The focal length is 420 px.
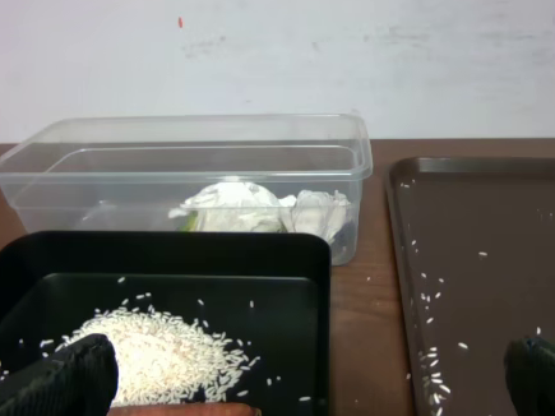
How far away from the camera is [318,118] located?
416mm

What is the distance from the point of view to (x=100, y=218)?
1.182 feet

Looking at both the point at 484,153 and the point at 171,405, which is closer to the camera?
the point at 171,405

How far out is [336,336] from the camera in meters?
0.303

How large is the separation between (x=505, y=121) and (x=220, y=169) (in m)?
0.412

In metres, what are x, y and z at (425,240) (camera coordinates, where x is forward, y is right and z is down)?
(0.384, 0.141, 0.031)

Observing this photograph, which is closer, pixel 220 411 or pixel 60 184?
pixel 220 411

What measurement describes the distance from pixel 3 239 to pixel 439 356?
437 millimetres

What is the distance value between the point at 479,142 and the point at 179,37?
0.440 meters

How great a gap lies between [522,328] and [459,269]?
7.2 centimetres

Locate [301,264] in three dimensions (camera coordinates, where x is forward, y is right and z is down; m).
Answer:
(0.351, 0.021, 0.048)

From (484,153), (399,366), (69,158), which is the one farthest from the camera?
(484,153)

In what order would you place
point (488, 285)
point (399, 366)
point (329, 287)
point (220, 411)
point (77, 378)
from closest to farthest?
point (77, 378) → point (220, 411) → point (399, 366) → point (329, 287) → point (488, 285)

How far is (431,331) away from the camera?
0.965 feet

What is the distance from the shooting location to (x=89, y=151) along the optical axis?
0.468 m

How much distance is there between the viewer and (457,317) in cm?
30.4

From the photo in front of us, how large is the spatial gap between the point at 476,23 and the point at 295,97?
0.255 metres

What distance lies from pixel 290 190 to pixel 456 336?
0.534ft

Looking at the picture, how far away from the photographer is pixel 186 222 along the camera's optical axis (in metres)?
0.358

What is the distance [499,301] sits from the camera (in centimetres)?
31.2

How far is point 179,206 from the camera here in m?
0.342

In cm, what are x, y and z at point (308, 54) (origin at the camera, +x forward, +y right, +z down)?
(55.7, 4.2, -20.7)

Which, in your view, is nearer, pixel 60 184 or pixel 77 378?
pixel 77 378
